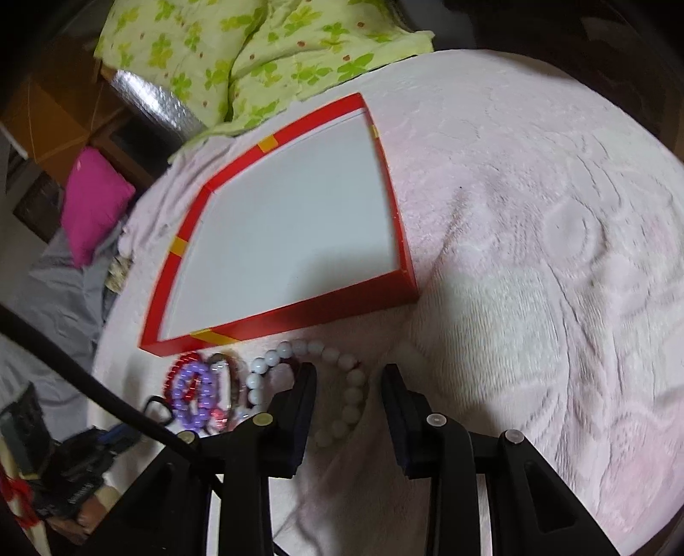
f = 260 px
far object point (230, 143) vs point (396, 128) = point (230, 143)
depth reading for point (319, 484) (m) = 0.113
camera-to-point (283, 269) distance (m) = 0.188
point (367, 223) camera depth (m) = 0.170
